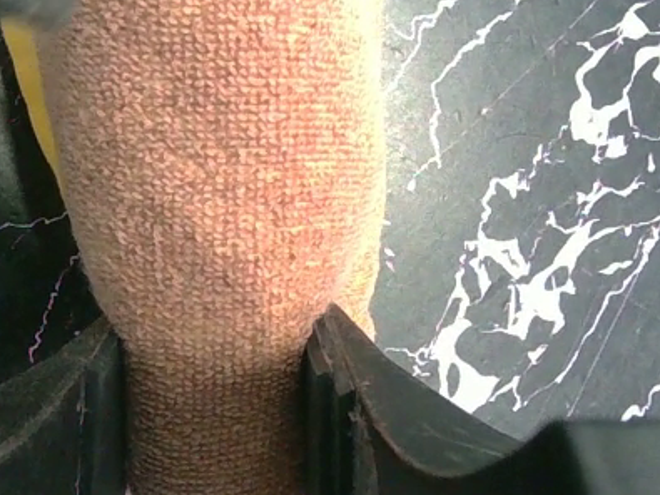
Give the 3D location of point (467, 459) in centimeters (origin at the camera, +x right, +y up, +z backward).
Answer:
(1.3, -2.0, -7.0)

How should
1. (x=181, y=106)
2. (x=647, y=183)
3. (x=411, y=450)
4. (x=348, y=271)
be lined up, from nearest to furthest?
(x=411, y=450)
(x=181, y=106)
(x=348, y=271)
(x=647, y=183)

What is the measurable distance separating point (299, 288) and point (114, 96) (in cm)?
4.0

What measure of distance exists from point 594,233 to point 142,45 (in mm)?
159

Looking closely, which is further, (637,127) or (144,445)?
(637,127)

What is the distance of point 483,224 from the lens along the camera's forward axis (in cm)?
19.8

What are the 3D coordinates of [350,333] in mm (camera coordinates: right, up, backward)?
(3, -14, -120)

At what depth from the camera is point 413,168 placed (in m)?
0.185

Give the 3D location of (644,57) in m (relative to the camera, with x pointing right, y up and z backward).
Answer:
(0.089, 0.054, -0.215)

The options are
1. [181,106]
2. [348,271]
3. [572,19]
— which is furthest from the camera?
[572,19]

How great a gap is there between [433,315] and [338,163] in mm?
92

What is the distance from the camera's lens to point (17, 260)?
0.473 ft

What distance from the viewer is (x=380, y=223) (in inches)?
5.25

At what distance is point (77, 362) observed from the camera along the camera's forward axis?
4.06 inches

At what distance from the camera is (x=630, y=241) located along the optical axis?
8.86 inches

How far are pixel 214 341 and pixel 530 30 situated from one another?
0.427 feet

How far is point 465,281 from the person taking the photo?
0.199 m

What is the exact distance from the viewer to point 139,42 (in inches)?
3.87

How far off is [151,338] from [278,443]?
0.028 metres

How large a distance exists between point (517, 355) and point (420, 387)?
0.398 ft

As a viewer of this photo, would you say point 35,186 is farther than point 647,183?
No

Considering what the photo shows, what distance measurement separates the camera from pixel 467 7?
184 mm
